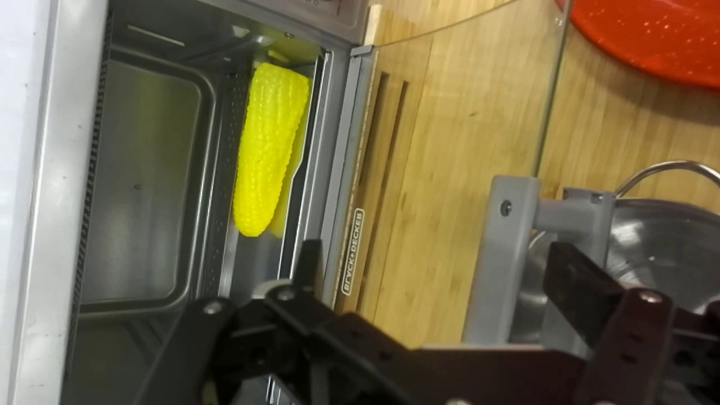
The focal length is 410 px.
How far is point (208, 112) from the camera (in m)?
0.505
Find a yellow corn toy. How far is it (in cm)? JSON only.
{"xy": [270, 149], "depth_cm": 36.0}
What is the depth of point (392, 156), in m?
0.361
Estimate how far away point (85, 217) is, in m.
0.266
